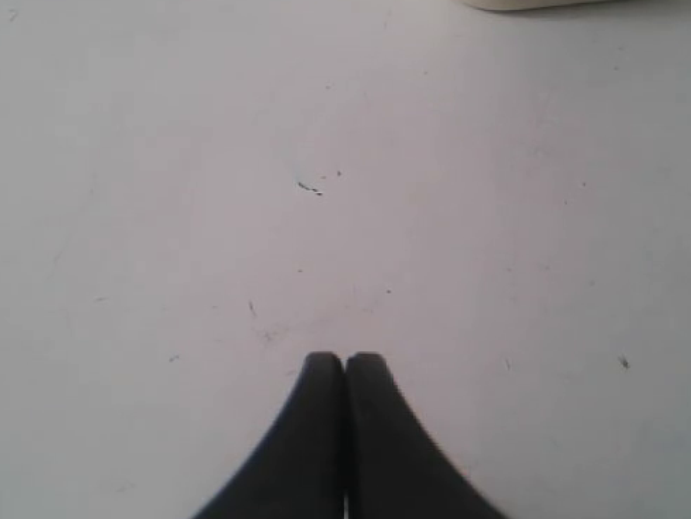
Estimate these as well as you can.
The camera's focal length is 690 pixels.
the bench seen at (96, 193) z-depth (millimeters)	313
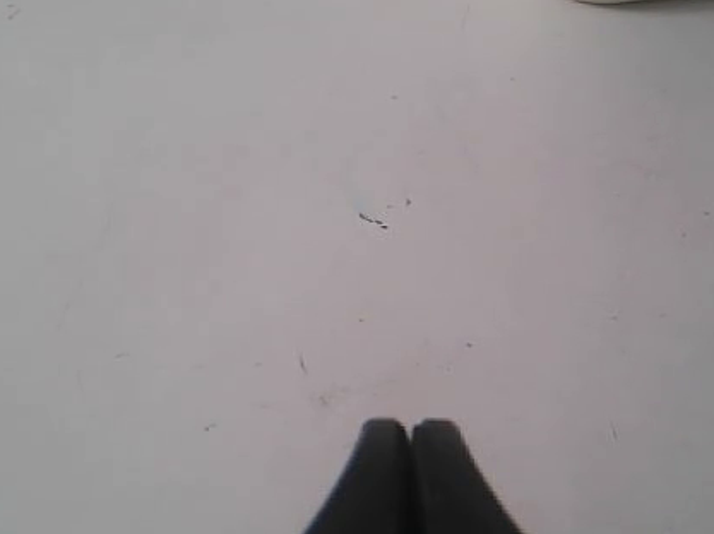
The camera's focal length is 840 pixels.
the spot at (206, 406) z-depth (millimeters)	287
